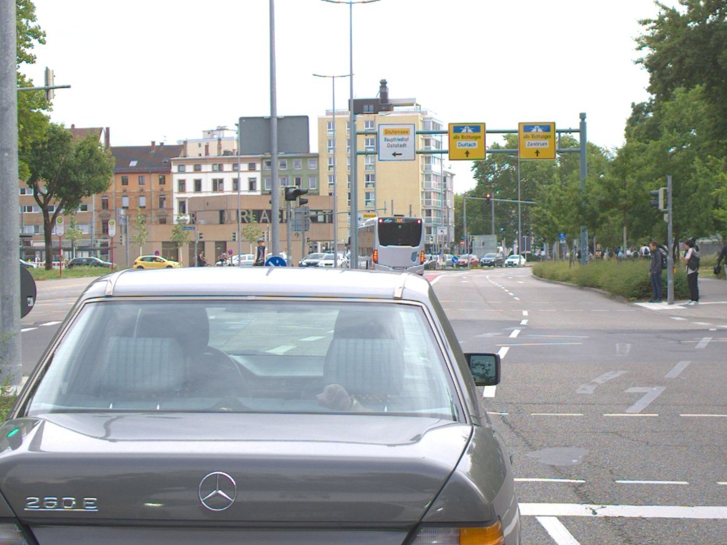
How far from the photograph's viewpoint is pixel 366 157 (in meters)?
76.6

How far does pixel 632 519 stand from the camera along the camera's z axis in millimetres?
10106

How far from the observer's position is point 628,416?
53.7 feet

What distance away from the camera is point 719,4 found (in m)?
74.6

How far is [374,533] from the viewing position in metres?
4.45

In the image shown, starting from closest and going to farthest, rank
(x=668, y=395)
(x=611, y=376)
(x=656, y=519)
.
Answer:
(x=656, y=519), (x=668, y=395), (x=611, y=376)

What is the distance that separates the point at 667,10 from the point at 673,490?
62.5m

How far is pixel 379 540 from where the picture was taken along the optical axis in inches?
175

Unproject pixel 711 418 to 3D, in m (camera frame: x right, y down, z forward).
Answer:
(3.20, 1.33, 16.17)

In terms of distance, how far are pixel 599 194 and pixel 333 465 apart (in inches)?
2782

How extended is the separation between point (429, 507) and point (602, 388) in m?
14.9

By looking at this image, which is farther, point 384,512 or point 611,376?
point 611,376

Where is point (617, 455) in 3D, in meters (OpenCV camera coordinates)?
(1.92, 1.37, 13.29)

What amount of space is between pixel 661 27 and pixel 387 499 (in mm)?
69139

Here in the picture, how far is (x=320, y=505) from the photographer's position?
4452 mm

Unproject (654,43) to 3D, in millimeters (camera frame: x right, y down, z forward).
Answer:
(11723, -9134, 70903)

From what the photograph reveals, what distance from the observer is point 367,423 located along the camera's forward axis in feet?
16.9

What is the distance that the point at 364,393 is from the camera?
553cm

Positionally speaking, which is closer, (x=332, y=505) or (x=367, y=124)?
(x=332, y=505)

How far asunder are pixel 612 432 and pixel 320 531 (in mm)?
10708

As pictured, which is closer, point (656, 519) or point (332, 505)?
point (332, 505)

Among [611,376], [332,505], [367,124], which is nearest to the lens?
[332,505]

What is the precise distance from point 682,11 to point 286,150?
3197 cm
